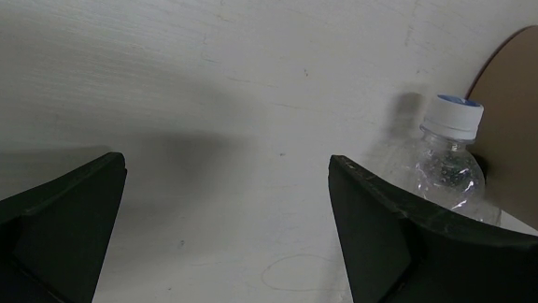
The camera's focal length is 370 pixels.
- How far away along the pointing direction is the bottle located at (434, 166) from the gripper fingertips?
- 1.9 inches.
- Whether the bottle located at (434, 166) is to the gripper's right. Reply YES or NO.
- YES.
